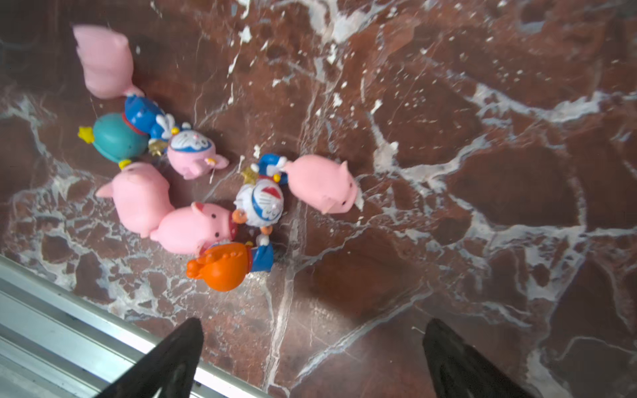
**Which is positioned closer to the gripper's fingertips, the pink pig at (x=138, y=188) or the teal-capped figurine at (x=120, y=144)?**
pink pig

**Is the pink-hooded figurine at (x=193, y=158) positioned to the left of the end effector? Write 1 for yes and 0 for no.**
1

